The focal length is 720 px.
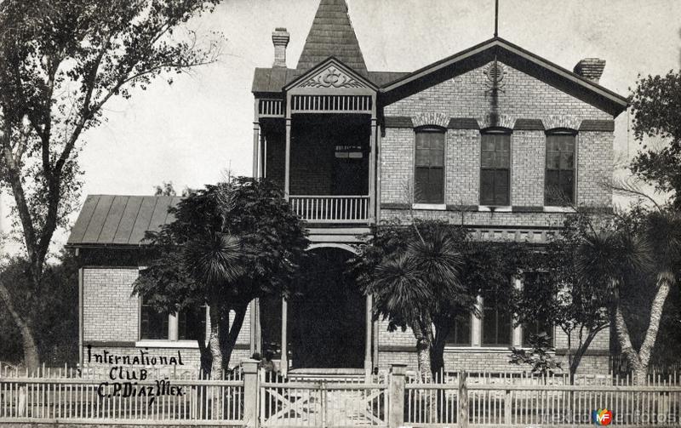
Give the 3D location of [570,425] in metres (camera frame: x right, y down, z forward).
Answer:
(3.85, 3.53, 12.05)

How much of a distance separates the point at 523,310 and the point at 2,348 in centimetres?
2022

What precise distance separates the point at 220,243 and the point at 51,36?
7288 mm

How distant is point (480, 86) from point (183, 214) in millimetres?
9176

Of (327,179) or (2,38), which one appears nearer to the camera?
(2,38)

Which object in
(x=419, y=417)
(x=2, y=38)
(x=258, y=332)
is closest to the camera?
(x=419, y=417)

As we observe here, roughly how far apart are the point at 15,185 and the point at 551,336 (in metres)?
13.5

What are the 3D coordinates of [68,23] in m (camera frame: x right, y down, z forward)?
(-6.26, -4.39, 16.56)

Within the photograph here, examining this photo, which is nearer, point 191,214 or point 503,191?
point 191,214

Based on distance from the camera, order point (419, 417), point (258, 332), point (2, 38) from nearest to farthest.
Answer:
1. point (419, 417)
2. point (2, 38)
3. point (258, 332)

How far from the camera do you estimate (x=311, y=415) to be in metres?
13.4

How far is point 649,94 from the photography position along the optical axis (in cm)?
2298

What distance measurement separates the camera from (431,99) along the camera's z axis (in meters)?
19.0

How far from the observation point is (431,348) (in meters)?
14.4

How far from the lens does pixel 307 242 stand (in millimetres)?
15555

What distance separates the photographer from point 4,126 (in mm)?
16516

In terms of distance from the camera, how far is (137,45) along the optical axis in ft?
59.2

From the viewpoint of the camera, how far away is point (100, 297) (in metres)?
19.7

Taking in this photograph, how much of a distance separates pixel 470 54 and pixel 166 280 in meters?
10.0

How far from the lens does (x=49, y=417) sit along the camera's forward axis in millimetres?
12383

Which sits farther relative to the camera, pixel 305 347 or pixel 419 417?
pixel 305 347

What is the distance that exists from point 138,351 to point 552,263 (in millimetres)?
11353

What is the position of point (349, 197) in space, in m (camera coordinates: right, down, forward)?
(0.22, -0.40, 17.84)
